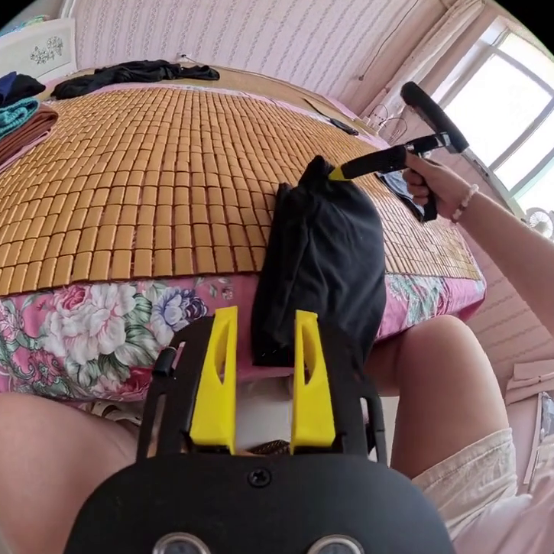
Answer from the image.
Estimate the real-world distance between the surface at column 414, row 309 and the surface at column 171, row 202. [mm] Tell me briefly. My estimate is 550mm.
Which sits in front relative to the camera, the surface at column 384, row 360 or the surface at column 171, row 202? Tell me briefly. The surface at column 171, row 202 is in front.
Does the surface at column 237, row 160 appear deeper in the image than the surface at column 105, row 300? yep
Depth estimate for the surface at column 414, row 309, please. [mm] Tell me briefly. Around 451mm.
